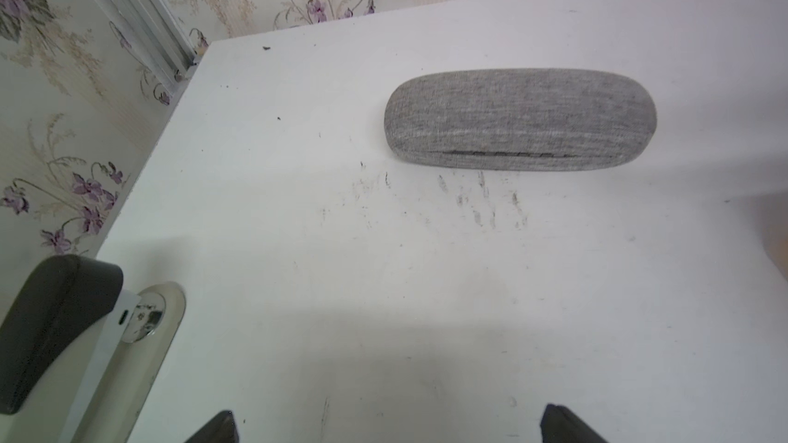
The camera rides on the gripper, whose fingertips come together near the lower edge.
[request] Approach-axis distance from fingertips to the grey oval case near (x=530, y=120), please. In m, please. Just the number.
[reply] 0.127
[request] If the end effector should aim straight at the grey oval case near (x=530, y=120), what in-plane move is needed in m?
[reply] right 0.078, up 0.068
